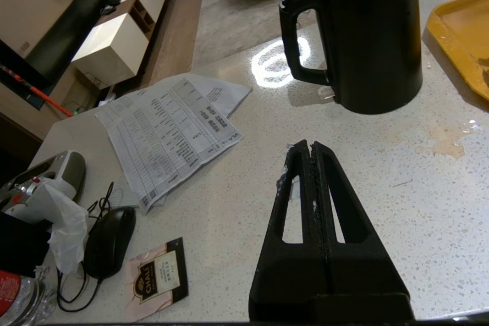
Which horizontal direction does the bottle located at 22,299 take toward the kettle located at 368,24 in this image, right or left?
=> right
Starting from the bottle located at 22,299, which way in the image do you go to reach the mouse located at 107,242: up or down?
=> up
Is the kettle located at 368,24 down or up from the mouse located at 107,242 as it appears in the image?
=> up
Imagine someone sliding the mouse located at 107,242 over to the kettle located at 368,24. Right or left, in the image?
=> right
